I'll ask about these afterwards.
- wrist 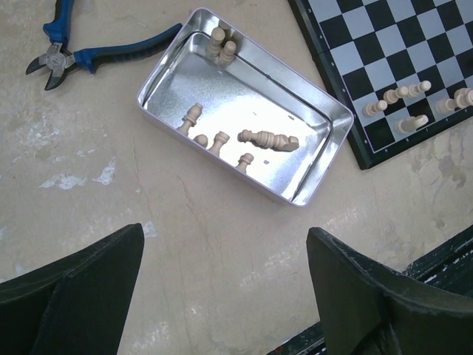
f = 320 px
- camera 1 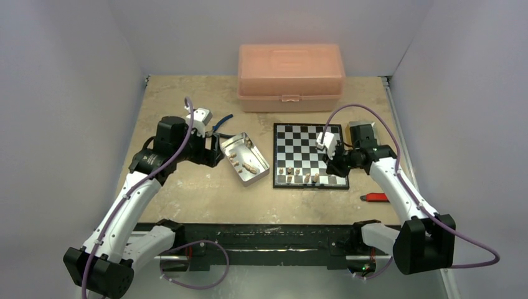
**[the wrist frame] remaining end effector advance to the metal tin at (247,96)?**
221 millimetres

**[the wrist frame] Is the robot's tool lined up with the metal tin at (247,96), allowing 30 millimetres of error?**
no

